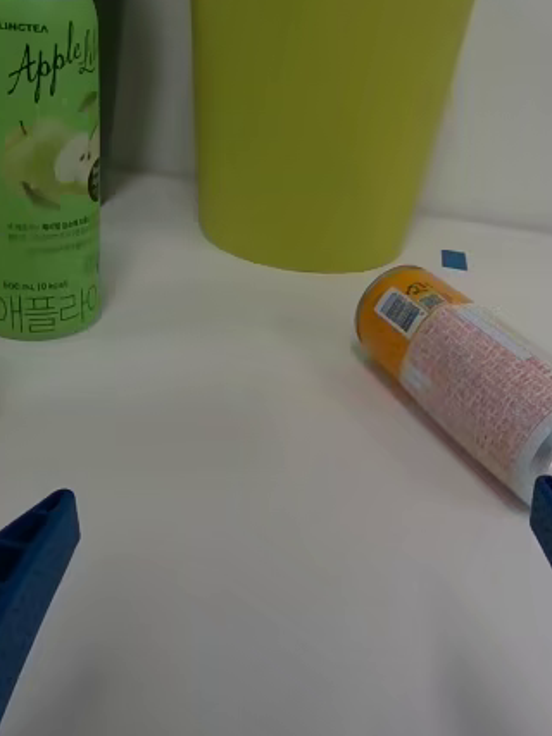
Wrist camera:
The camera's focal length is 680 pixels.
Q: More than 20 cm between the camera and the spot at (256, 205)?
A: Yes
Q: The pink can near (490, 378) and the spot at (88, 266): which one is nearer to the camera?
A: The pink can near (490, 378)
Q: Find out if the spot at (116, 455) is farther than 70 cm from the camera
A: No
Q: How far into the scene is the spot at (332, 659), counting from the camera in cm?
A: 21.1 cm
